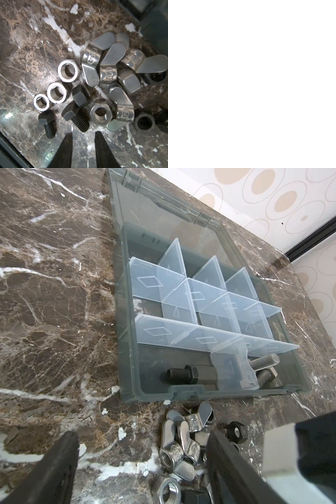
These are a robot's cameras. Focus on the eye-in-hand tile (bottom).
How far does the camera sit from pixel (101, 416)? Roughly 17.0 centimetres.
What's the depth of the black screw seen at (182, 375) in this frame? It's 22.4 centimetres away.
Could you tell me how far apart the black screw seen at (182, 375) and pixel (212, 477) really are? ~13.5 centimetres
